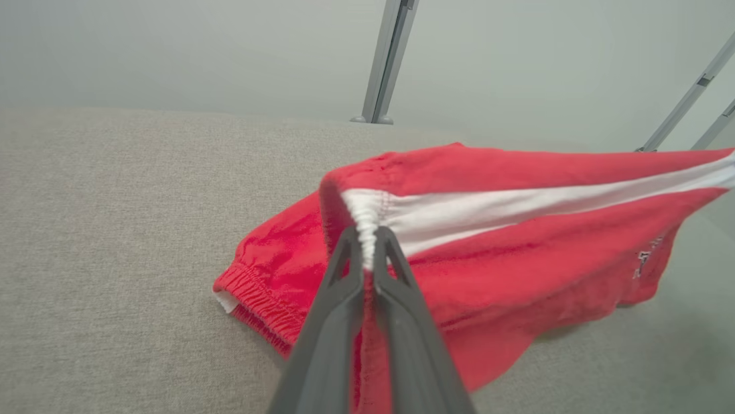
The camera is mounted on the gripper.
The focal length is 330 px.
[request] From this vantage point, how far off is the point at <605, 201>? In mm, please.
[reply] Approximately 163 millimetres
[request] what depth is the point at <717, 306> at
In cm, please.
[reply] Approximately 30.8 centimetres
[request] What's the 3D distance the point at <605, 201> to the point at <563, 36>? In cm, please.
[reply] Approximately 79.8 centimetres
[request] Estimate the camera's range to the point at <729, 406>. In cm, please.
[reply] Approximately 22.8 centimetres
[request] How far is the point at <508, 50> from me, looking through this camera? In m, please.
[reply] Approximately 0.755 metres
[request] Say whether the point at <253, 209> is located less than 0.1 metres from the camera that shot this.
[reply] No
